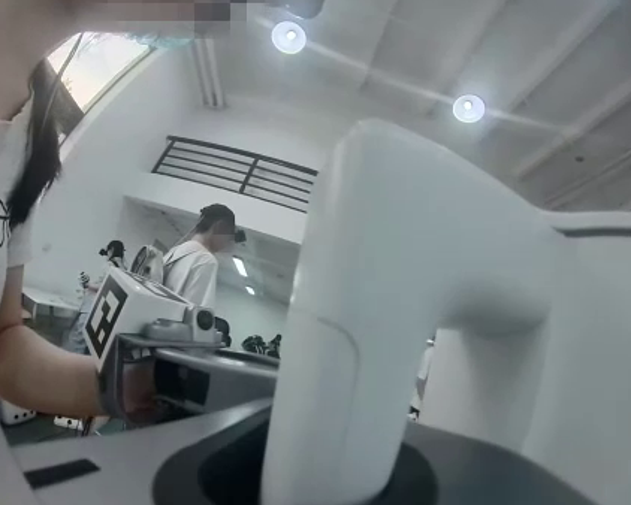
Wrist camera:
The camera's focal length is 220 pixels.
Query: Point to the handle, then give the depth in m.
Result: (347, 360), 0.05m
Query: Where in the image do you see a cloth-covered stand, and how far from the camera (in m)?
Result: This image doesn't seem to have a cloth-covered stand in it.
